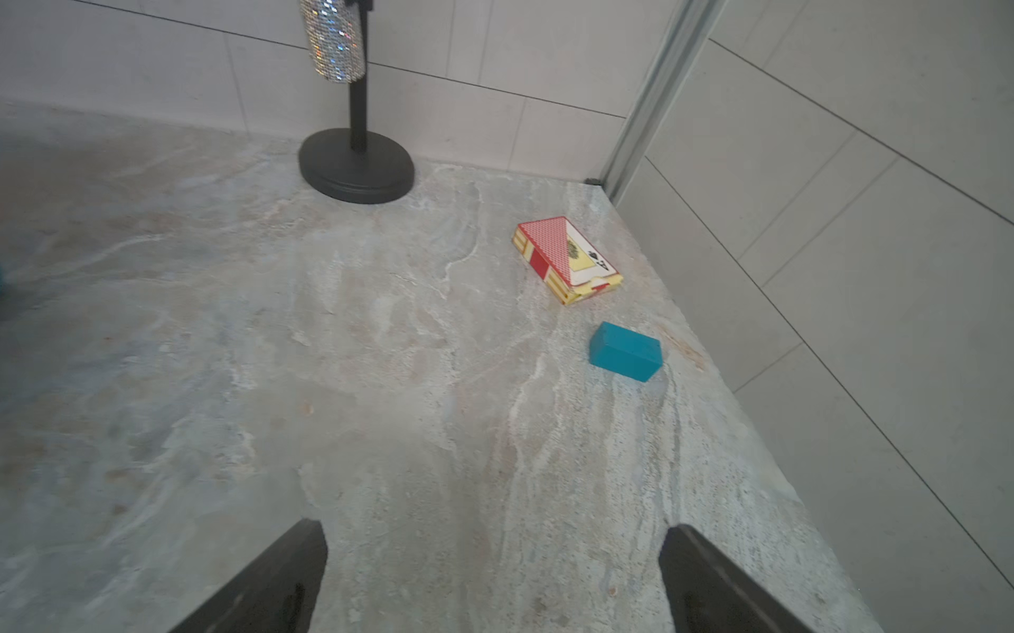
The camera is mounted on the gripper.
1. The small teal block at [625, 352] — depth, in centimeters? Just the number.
28.8
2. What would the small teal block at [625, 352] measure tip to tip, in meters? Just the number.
0.058
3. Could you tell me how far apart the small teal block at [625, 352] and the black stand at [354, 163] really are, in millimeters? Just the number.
324
